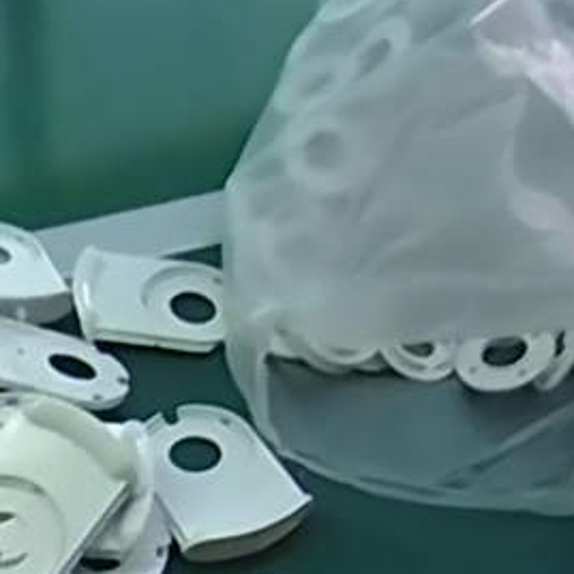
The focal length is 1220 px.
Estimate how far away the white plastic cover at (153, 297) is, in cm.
58.6
